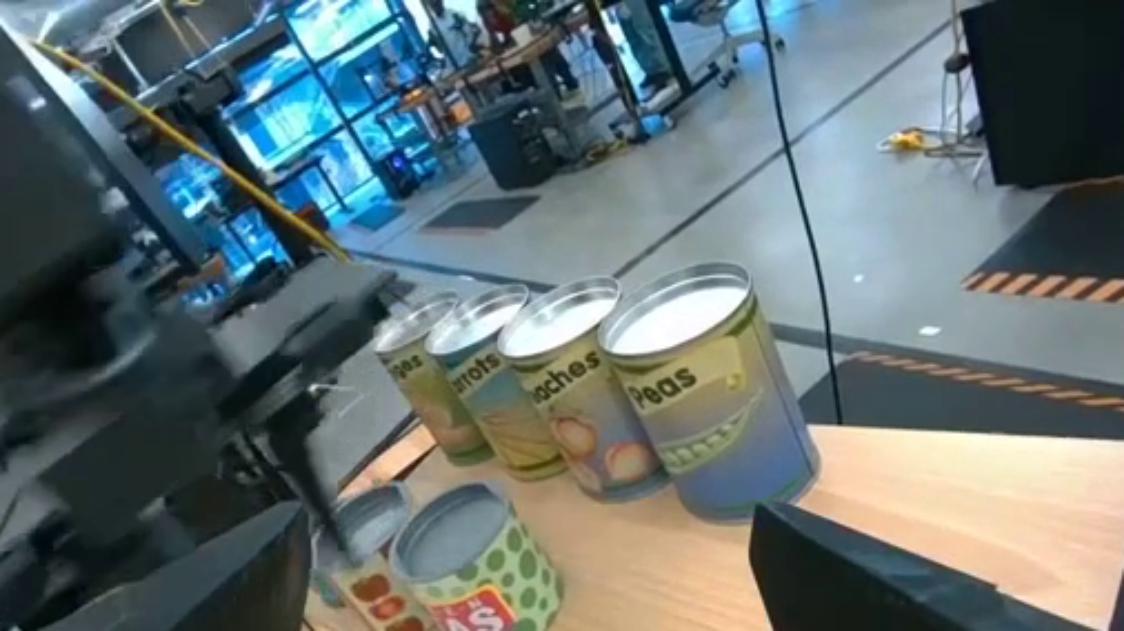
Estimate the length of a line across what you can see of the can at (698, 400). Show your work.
Actual size: about 6.2 cm
Edges: (643, 424), (782, 364)
Apparent size = sqrt((782 - 643)^2 + (424 - 364)^2) = 151 px
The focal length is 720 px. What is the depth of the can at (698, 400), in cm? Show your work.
Distance = focal length * actual size / apparent size = 720 * 6.2 / 151 = 29.6 cm
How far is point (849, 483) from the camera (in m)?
0.312
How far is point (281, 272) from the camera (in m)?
1.391
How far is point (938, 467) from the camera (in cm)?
29.5
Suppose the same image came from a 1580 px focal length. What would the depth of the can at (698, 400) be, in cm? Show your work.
Distance = focal length * actual size / apparent size = 1580 * 6.2 / 151 = 64.9 cm
